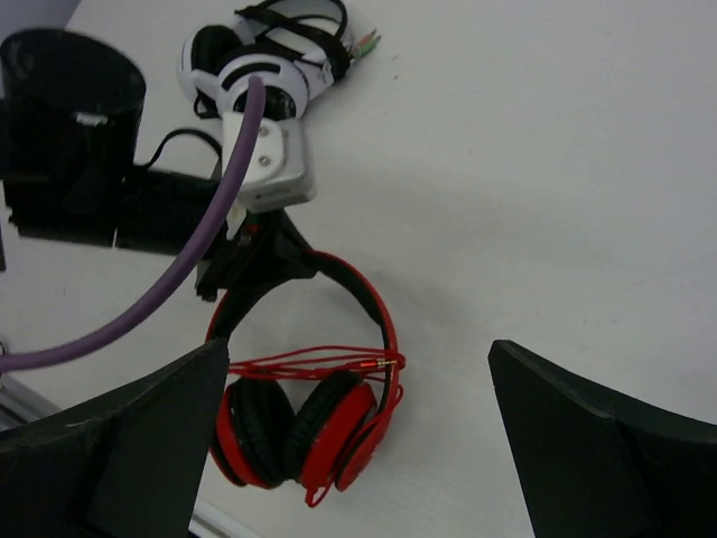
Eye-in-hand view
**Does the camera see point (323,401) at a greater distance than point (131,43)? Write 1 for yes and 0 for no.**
0

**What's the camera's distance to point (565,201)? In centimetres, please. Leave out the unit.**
40.9

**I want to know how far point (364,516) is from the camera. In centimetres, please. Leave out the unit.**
38.3

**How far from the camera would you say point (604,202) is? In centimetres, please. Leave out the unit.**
39.9

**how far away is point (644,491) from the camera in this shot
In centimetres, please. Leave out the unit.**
6.8

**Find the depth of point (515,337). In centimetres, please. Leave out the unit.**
38.9

